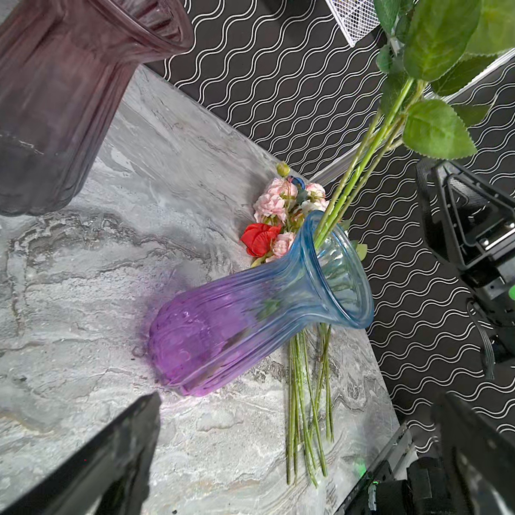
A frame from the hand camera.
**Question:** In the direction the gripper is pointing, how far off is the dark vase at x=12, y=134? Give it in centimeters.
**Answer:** About 15.5 centimeters

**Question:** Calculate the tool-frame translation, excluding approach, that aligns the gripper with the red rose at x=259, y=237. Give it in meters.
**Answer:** Left 0.072 meters, down 0.129 meters

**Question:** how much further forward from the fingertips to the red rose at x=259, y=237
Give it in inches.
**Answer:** About 15.4 inches

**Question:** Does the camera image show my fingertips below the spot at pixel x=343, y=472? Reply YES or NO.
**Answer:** NO

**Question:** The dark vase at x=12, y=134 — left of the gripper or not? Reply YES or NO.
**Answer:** YES

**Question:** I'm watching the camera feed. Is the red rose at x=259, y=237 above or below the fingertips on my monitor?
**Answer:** Above

